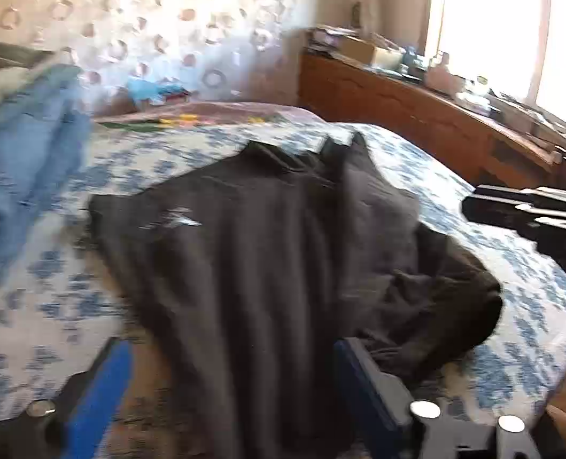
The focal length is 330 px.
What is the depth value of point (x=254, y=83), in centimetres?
Somewhere near 211.4 centimetres.
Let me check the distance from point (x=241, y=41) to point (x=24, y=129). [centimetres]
My estimate is 207.4 centimetres.
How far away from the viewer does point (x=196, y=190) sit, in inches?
Maybe 11.3 inches.
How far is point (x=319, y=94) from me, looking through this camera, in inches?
Point (x=319, y=94) sits about 83.3 inches away.
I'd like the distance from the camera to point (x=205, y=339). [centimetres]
Around 16.0 centimetres.
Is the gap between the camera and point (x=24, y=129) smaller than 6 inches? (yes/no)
no
